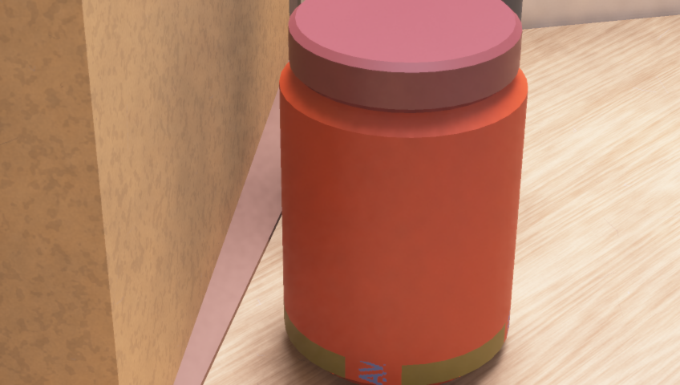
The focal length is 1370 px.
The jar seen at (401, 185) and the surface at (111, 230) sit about 85 millimetres from each other.
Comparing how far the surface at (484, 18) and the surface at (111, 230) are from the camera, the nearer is the surface at (111, 230).
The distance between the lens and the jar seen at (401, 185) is 377 millimetres.
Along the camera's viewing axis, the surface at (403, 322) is 400 millimetres out.
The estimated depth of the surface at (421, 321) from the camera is 400 millimetres.
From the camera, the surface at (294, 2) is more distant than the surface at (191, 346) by 202 millimetres.
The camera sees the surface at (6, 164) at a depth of 323 millimetres.
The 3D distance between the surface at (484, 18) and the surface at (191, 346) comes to 140 millimetres.
